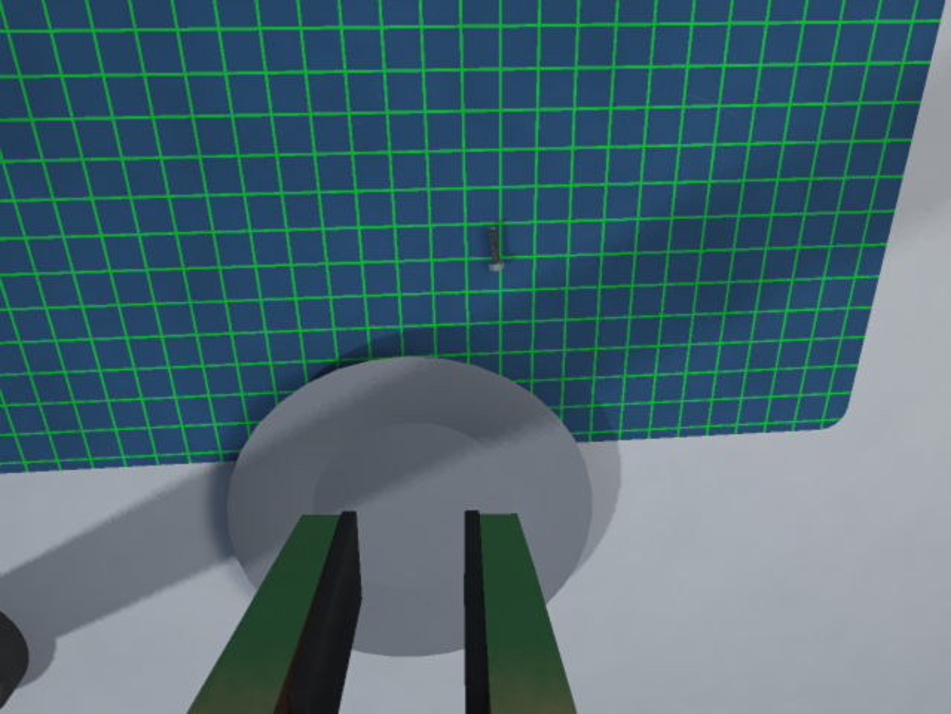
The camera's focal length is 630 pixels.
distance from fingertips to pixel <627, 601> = 33.0 centimetres
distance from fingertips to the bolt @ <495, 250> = 20.9 centimetres
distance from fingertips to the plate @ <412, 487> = 24.4 centimetres
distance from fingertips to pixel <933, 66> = 32.4 centimetres
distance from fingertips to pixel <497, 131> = 22.0 centimetres
